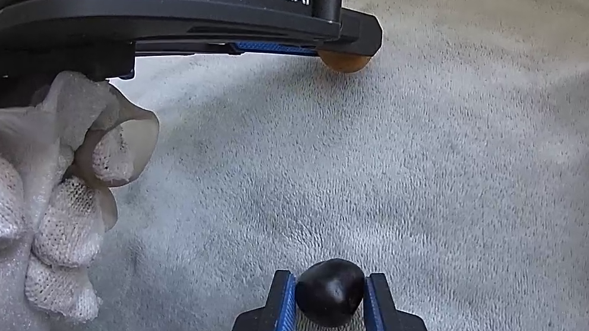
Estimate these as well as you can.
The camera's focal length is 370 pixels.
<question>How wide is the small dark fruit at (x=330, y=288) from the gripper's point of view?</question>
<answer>Side to side, the width of the small dark fruit at (x=330, y=288) is about 2.1 centimetres.</answer>
